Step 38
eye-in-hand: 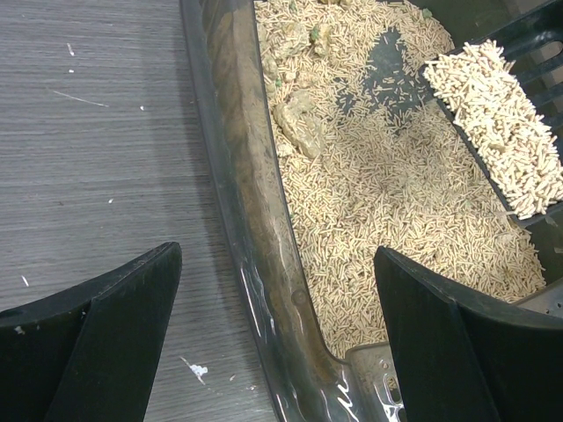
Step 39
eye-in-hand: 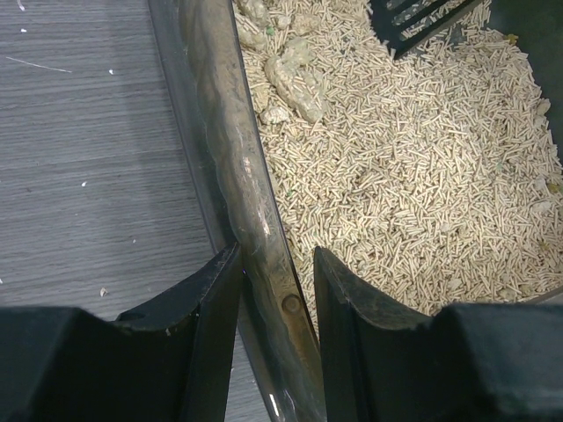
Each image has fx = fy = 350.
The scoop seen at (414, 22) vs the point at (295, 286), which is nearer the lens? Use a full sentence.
Of the scoop seen at (414, 22) and the point at (295, 286), the camera is closer to the point at (295, 286).
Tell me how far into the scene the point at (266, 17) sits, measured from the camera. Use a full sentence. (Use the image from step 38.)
Relative to the camera, the point at (266, 17) sits at a depth of 263 mm.
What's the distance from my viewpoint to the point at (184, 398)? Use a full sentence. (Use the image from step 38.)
From the lens, the point at (184, 398) is about 214 mm away.
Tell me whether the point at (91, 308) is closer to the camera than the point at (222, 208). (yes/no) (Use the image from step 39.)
no
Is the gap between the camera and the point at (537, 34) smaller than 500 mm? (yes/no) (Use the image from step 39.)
yes
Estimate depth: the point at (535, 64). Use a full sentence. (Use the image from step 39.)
The camera sees the point at (535, 64) at a depth of 243 mm.
